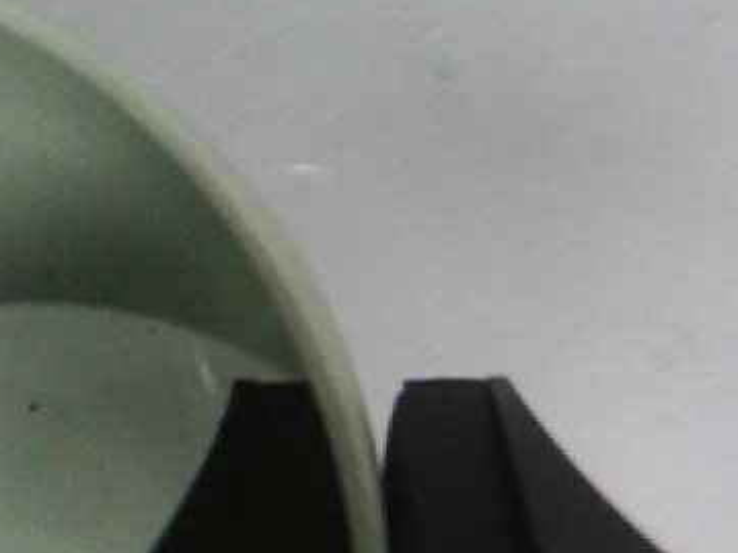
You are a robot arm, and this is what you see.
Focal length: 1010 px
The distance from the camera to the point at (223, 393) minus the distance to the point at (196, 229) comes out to -8cm.
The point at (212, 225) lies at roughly 25cm from the camera.
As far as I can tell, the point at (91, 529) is 16cm from the camera.
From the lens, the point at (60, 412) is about 16cm away.
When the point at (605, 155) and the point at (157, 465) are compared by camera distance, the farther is the point at (605, 155).
